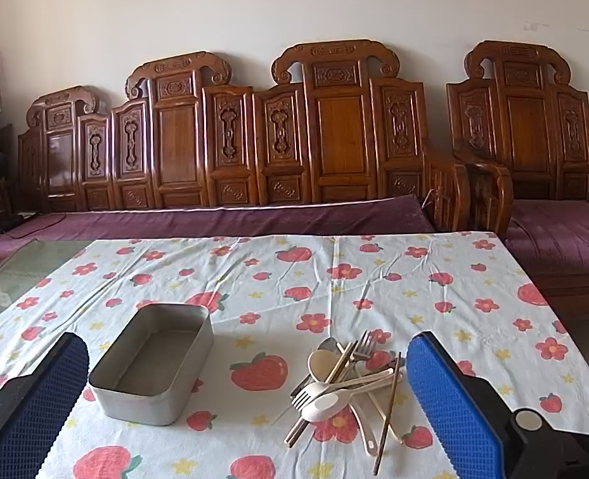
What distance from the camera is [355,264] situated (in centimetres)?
80.0

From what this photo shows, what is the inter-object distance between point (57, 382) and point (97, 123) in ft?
6.26

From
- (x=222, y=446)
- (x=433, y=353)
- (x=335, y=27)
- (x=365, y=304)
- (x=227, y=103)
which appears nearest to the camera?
(x=433, y=353)

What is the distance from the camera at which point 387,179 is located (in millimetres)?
1497

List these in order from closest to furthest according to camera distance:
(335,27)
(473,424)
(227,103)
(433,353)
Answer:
(473,424), (433,353), (335,27), (227,103)

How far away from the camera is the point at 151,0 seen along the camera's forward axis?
1.46 m

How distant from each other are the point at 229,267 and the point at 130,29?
55.06 inches

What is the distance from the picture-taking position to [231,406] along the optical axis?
1.505 ft

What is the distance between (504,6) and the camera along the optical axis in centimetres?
125.8

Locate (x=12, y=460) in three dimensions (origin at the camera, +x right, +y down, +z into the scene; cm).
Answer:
(-6.2, 5.2, 6.1)

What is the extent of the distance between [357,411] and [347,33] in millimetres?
1444

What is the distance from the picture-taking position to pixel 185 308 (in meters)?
0.59

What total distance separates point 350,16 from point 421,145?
597 mm

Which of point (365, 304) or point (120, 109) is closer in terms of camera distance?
point (365, 304)

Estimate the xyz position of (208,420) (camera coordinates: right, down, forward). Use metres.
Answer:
(-0.101, 0.223, 0.436)

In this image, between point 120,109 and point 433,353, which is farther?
point 120,109

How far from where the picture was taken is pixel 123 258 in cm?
90.1

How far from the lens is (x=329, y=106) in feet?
4.88

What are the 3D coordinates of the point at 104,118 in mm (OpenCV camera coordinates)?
(-899, -581, 1654)

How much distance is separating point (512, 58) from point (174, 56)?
145.8 cm

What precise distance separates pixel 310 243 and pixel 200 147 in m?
0.91

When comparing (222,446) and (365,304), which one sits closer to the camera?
(222,446)

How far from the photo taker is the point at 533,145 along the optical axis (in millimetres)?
1359
